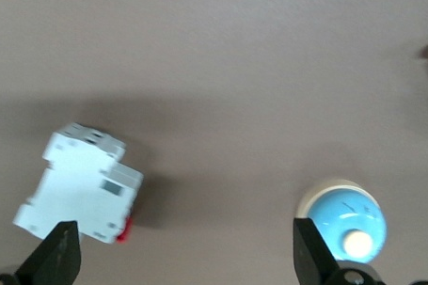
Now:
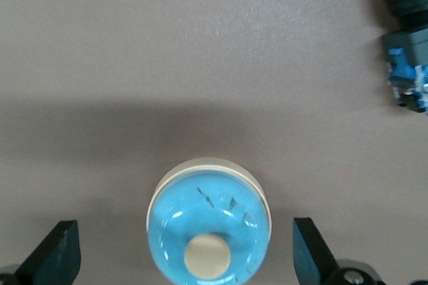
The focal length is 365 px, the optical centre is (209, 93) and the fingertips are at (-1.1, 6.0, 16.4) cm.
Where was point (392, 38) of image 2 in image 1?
out of view
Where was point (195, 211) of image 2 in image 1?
[345, 216]
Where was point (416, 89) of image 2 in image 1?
out of view
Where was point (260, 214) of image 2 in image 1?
[381, 216]
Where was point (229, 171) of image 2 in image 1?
[354, 188]
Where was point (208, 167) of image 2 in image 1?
[342, 187]
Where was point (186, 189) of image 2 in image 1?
[335, 203]
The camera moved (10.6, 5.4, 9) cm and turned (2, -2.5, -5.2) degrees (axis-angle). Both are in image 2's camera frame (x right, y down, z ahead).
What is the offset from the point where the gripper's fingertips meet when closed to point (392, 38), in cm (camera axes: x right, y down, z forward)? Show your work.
Same point in image 1: out of view, so can't triangulate
Depth by eye ~ 17.2 cm
Right of the camera = (x - centre x) * depth / focal length = (392 - 209) * 17.2 / 365 = 8.6 cm
Down from the camera = (y - centre y) * depth / focal length = (38 - 93) * 17.2 / 365 = -2.6 cm
From the fingertips = (right, down, depth) - fingertips = (8.6, -2.6, 17.2) - (-1.1, 6.0, 16.4) = (9.7, -8.6, 0.8) cm
If I closed now, would that point be between the fingertips? no
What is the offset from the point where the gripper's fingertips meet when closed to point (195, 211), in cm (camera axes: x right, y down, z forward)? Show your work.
Same point in image 1: (345, 216)
Lens distortion: small
Corrected for the turn = (345, 216) rotated by (-2, 2.5, 5.2) degrees = (353, 246)
Parallax in x = 353 - 195 = 158 px
Pixels from centre = 353 - 209 = 144 px
Depth = (focal length * move right - pixels from centre * move ahead) / parallax = (365 * 10.6 - 144 * 9) / 158 = (3869 - 1296) / 158 = 2573 / 158 = 16.3 cm
Right of the camera = (x - centre x) * depth / focal length = (195 - 209) * 16.3 / 365 = -0.6 cm
Down from the camera = (y - centre y) * depth / focal length = (211 - 93) * 16.3 / 365 = 5.3 cm
From the fingertips = (right, down, depth) - fingertips = (-0.6, 5.3, 16.3) - (-1.1, 6.0, 16.4) = (0.5, -0.7, -0.1) cm
If I closed now, would that point be between the fingertips? yes
